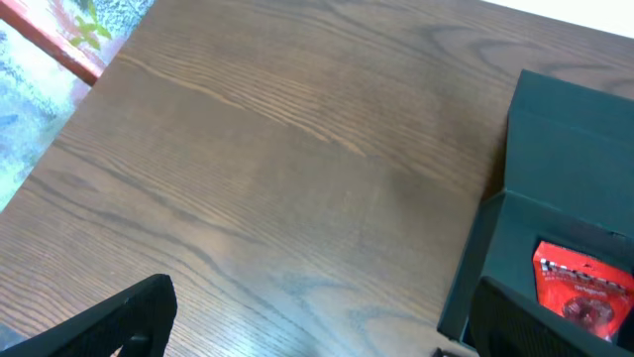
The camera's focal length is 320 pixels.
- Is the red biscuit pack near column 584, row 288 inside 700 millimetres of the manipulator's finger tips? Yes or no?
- yes
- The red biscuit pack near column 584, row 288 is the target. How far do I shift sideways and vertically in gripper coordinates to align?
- 312 millimetres to the right, then 206 millimetres down
